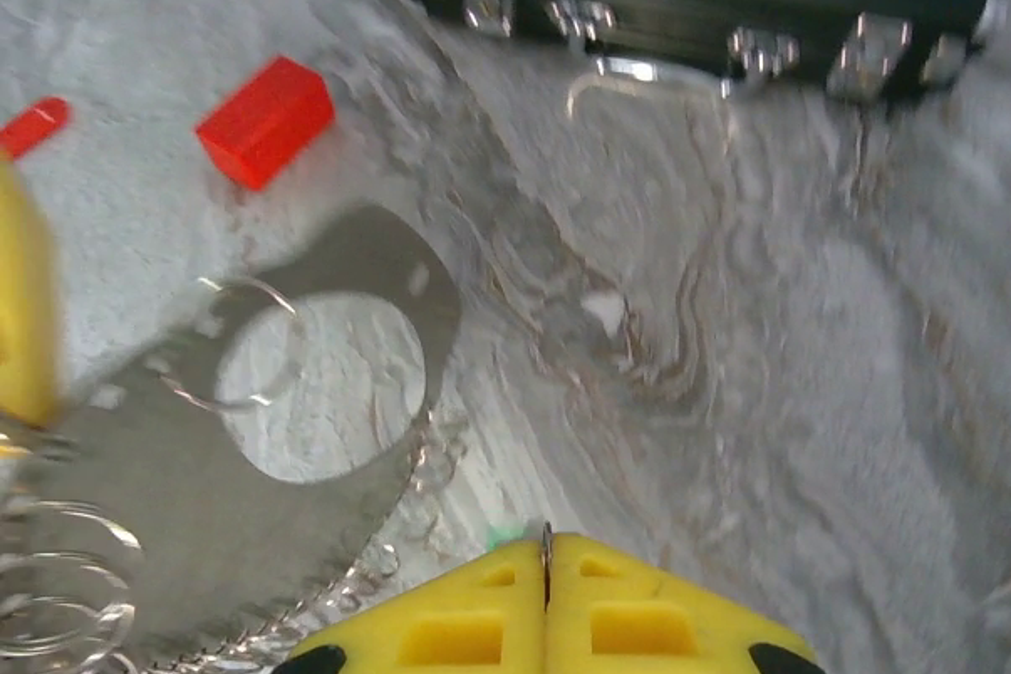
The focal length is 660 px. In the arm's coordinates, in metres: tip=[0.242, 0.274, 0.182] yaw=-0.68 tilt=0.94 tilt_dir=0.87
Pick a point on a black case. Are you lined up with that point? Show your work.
Black case: pixel (865, 10)
Where the gripper would land, going straight down: (532, 637)
Gap right in the image ≈ 0.157 m
Gap up in the image ≈ 0.261 m
Image right, in the arm's axes = (cos(yaw), sin(yaw)) = (cos(-0.68), sin(-0.68)) = (0.778, -0.629)
Image up, in the arm's axes = (-sin(yaw), cos(yaw)) = (0.629, 0.778)
Move = gap right × image right + gap up × image up = 0.157 × (0.778, -0.629) + 0.261 × (0.629, 0.778) = (0.286, 0.104) m
Target = tip + move = (0.242, 0.274) + (0.286, 0.104) = (0.528, 0.378) m
Distance to move = √(0.286² + 0.104²) = 0.304 m
Lined up (within 0.02 m)? 0.304 ≥ 0.02, so no
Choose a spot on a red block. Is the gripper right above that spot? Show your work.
Red block: pixel (270, 119)
Where the gripper would land, going straight down: (532, 637)
Gap right in the image ≈ -0.122 m
Gap up in the image ≈ 0.219 m
Image right, in the arm's axes = (cos(yaw), sin(yaw)) = (cos(-0.68), sin(-0.68)) = (0.778, -0.629)
Image up, in the arm's axes = (-sin(yaw), cos(yaw)) = (0.629, 0.778)
Move = gap right × image right + gap up × image up = -0.122 × (0.778, -0.629) + 0.219 × (0.629, 0.778) = (0.043, 0.247) m
Target = tip + move = (0.242, 0.274) + (0.043, 0.247) = (0.285, 0.521) m
Distance to move = √(0.043² + 0.247²) = 0.251 m
Lined up (within 0.02 m)? 0.251 ≥ 0.02, so no
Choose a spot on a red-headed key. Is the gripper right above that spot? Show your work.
Red-headed key: pixel (46, 116)
Where the gripper would land, going straight down: (532, 637)
Gap right in the image ≈ -0.253 m
Gap up in the image ≈ 0.247 m
Image right, in the arm's axes = (cos(yaw), sin(yaw)) = (cos(-0.68), sin(-0.68)) = (0.778, -0.629)
Image up, in the arm's axes = (-sin(yaw), cos(yaw)) = (0.629, 0.778)
Move = gap right × image right + gap up × image up = -0.253 × (0.778, -0.629) + 0.247 × (0.629, 0.778) = (-0.041, 0.351) m
Target = tip + move = (0.242, 0.274) + (-0.041, 0.351) = (0.201, 0.625) m
Distance to move = √((-0.041)² + 0.351²) = 0.353 m
Lined up (within 0.02 m)? 0.353 ≥ 0.02, so no
